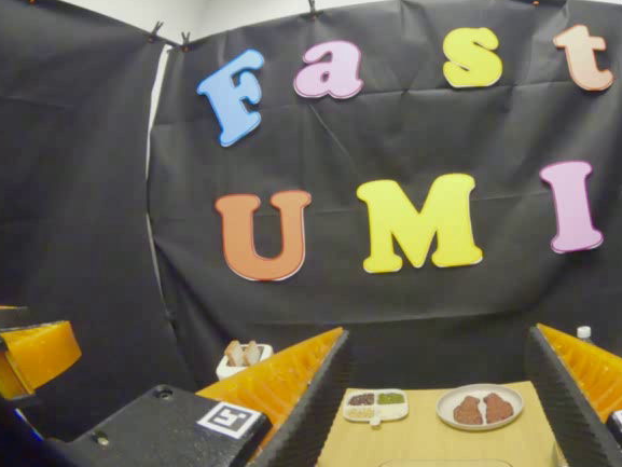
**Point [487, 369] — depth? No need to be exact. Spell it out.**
Eighty-seven centimetres

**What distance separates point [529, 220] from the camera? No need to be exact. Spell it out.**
Eighty-four centimetres

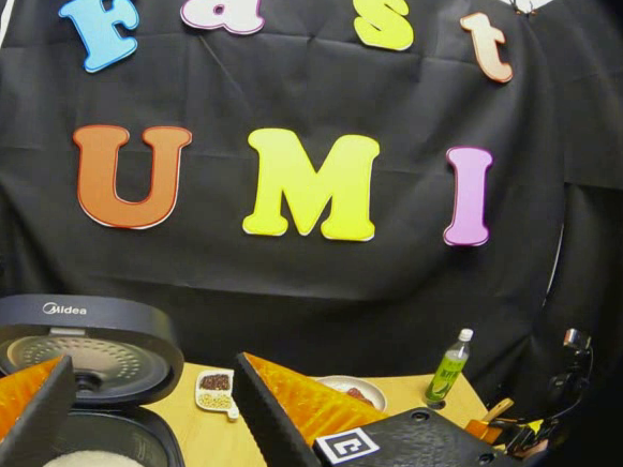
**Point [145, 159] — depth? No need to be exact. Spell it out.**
Seventy-three centimetres

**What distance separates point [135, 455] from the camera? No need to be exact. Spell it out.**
Thirty-four centimetres

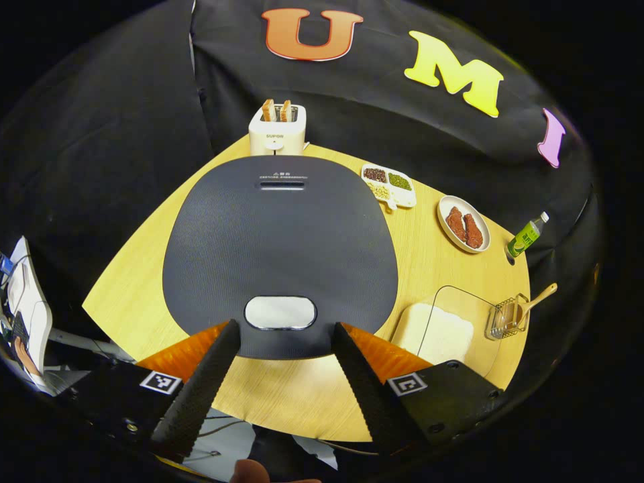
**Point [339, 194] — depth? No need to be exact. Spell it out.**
Twenty centimetres

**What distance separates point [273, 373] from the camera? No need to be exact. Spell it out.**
Twenty-four centimetres

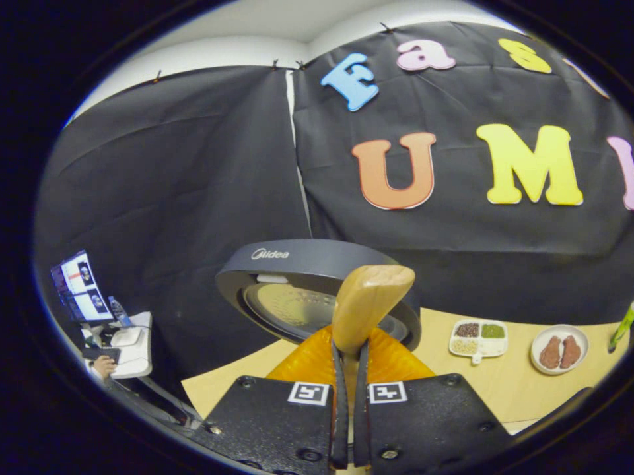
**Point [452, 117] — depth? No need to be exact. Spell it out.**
Forty-eight centimetres

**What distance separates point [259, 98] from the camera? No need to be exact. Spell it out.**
Seventy-five centimetres

